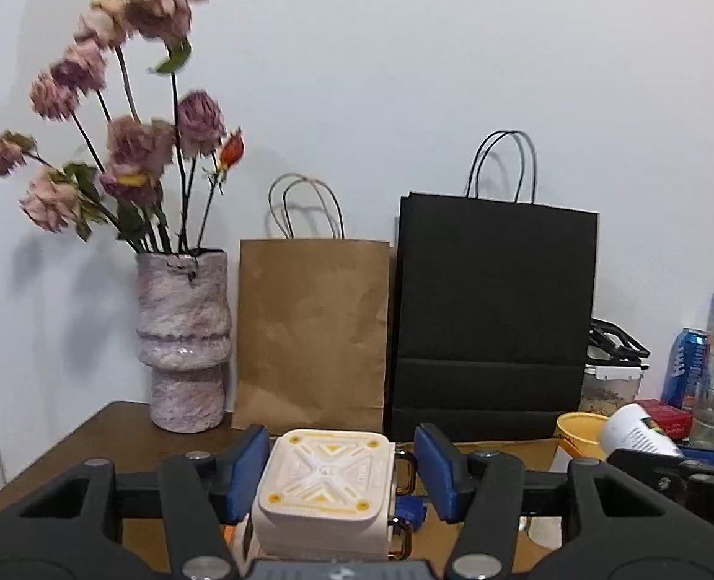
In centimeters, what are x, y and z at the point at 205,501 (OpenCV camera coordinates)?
(-2.9, 4.0, 7.8)

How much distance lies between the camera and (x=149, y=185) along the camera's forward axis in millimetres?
461

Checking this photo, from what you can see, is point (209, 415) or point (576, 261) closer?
point (576, 261)

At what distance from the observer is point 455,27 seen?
611mm

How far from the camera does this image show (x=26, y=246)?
0.662 metres

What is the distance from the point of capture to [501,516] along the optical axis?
7.3 centimetres

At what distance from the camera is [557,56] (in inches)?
24.12

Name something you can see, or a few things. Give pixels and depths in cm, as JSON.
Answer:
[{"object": "black paper bag", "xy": [494, 328], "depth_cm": 55.4}, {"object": "brown paper bag", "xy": [312, 340], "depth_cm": 60.2}]

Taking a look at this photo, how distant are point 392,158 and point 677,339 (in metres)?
0.572

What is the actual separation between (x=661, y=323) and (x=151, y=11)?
32.55 inches

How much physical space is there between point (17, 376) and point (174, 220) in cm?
46.5

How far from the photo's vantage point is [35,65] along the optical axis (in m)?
0.617

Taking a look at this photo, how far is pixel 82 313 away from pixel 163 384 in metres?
0.243

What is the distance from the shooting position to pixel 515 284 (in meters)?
0.548

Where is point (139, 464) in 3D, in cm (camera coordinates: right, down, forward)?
(-25.9, 20.5, 48.0)

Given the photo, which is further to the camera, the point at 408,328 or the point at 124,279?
the point at 124,279

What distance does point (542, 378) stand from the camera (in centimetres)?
55.6

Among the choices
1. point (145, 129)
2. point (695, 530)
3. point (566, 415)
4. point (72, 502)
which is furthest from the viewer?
point (566, 415)
